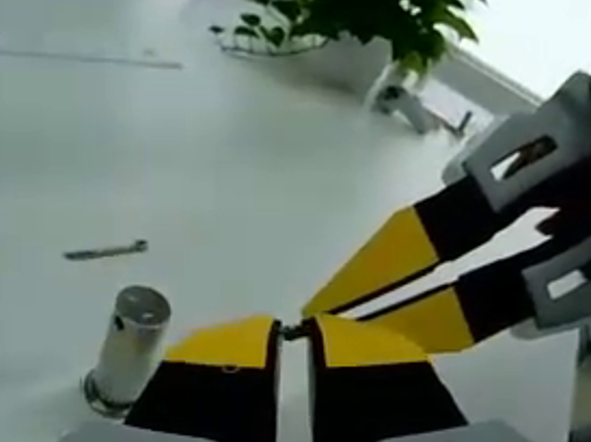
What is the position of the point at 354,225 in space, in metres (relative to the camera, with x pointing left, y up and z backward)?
(-0.055, -0.005, -0.427)

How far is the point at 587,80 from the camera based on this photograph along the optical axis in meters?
0.138

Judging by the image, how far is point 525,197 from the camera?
0.460 ft

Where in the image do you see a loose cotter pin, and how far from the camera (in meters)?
[104,249], 0.251 meters

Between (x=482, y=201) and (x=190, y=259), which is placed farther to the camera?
(x=190, y=259)

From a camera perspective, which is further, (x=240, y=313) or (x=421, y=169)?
(x=421, y=169)

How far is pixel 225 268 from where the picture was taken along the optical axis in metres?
0.294

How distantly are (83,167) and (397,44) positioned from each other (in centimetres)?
66.8

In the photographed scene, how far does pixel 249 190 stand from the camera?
1.267ft

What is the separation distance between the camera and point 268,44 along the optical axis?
0.899 m

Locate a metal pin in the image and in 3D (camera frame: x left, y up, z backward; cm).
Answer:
(130, 346), at (5.7, -4.7, -15.2)

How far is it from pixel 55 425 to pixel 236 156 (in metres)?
0.313

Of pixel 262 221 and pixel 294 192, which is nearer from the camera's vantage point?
pixel 262 221

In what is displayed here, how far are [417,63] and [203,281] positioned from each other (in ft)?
2.662

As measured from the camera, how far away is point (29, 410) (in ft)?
0.506

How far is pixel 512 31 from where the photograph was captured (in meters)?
2.153

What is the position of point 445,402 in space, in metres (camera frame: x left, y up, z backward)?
(-0.027, -0.034, -0.077)

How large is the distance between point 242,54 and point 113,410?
0.693 metres

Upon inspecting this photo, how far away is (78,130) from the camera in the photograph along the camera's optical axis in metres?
0.331
